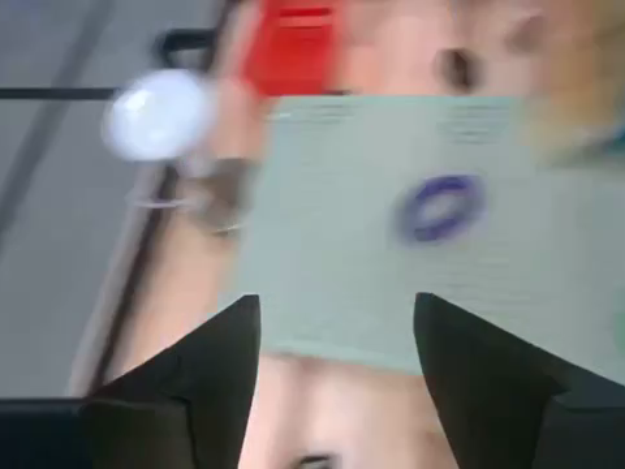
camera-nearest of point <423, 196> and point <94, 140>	point <423, 196>
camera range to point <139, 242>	50.0 cm
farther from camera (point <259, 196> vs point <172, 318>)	point <172, 318>
